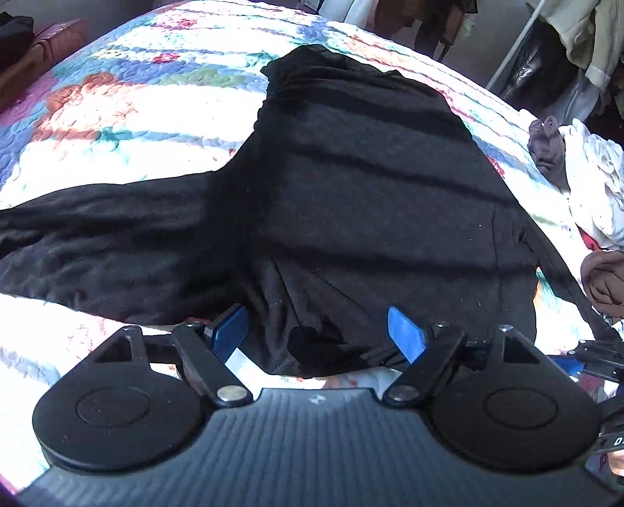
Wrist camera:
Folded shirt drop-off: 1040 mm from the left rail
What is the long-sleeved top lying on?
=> A colorful floral quilt
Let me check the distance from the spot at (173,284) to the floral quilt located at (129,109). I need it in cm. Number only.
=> 23.7
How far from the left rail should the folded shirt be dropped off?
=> The folded shirt should be dropped off 1040 mm from the left rail.
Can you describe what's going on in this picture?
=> A black long-sleeved top is spread out on a colorful floral quilt, with black gripper parts with blue tips in the foreground. More clothes are piled on the right, and others hang in the background.
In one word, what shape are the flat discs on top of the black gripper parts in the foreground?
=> Round
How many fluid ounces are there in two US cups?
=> 16 fluid ounces
